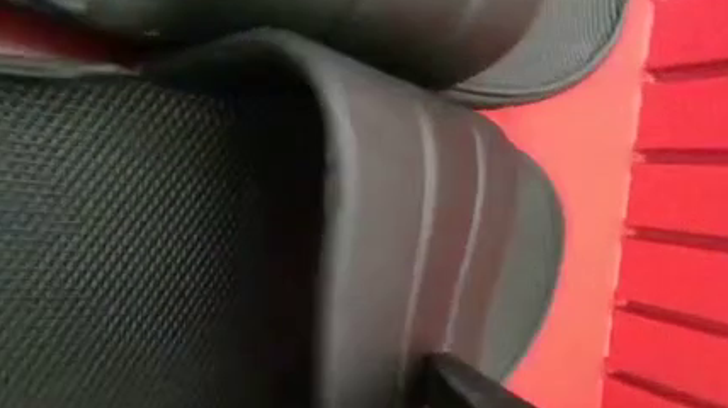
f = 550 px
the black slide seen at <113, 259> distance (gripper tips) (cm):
6
